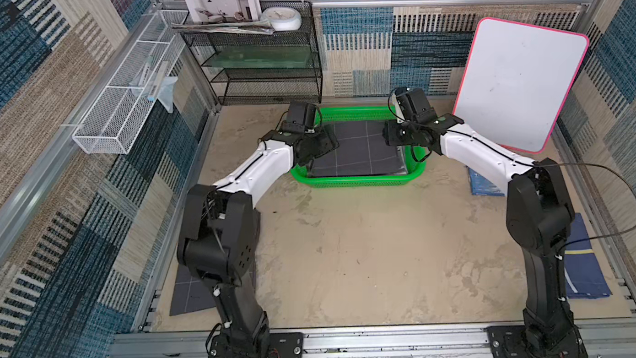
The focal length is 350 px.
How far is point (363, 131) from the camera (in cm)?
105.4
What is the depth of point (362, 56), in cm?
113.9
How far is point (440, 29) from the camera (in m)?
1.069
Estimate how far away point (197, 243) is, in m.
0.500
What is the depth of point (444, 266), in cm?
86.5
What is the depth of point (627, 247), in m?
0.900
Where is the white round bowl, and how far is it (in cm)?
(281, 18), 90.8 cm
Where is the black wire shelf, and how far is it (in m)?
(282, 67), 0.948 m
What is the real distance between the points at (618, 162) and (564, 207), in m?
0.505
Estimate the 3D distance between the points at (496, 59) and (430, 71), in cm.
26.8
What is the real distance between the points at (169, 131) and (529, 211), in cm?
95.4
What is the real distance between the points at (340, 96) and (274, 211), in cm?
48.5
